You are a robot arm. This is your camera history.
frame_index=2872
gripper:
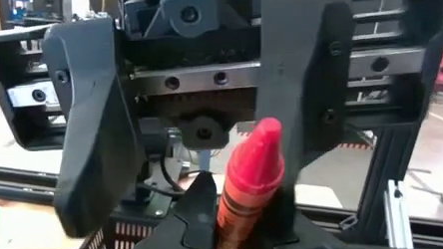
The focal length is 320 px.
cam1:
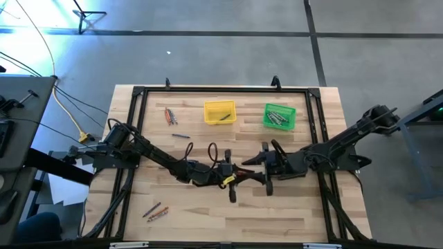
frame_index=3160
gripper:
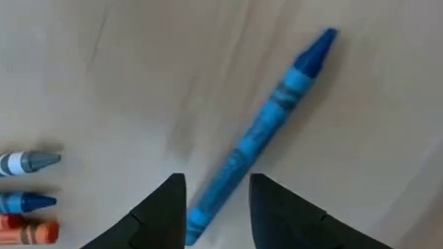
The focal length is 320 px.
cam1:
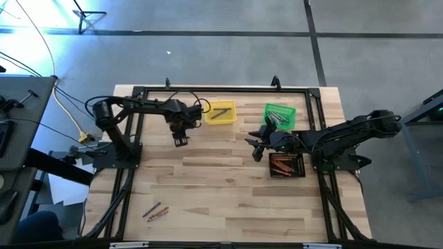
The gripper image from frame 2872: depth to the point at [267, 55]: 10.6 cm
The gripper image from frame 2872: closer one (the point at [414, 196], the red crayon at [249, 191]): the red crayon at [249, 191]
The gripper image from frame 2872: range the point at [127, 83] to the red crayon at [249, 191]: 8.1 cm
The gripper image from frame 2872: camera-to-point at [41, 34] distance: 12.5 cm
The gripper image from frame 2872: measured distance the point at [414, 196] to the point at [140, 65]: 296.5 cm
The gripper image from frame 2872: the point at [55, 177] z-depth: 53.8 cm
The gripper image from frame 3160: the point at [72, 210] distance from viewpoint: 12.5 cm
